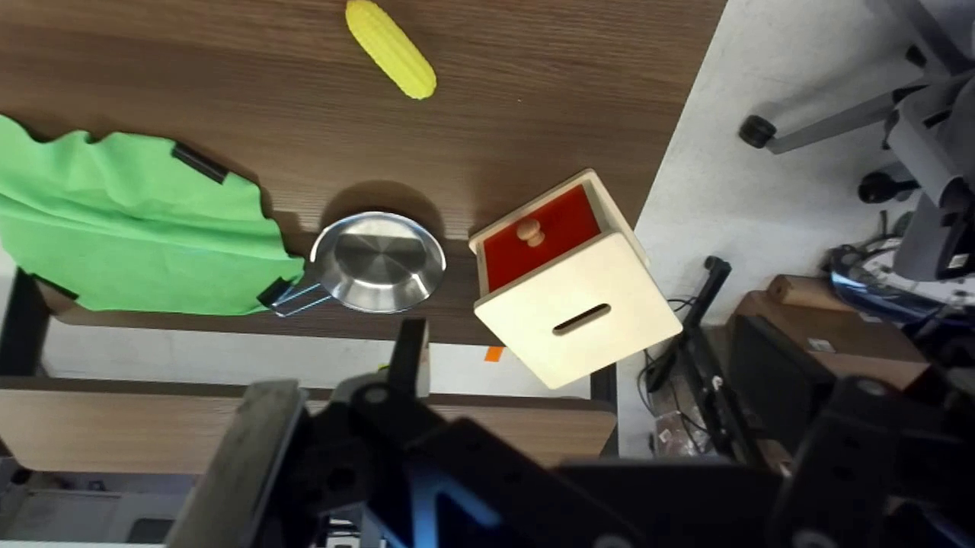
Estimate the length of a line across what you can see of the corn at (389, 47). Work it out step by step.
Real size ≈ 3.2 cm
Endpoints: (373, 61), (405, 34)
Apparent size = √((405 − 373)² + (61 − 34)²) = 42 px
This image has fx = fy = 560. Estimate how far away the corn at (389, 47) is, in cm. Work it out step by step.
Depth = focal length × real size ÷ apparent size = 560 × 3.2 ÷ 42 = 42.7 cm
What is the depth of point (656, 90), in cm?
49.0
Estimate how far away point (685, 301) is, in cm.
161.2
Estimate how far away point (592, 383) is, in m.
0.679
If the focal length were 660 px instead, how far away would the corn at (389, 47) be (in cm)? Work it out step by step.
Depth = focal length × real size ÷ apparent size = 660 × 3.2 ÷ 42 = 50.3 cm
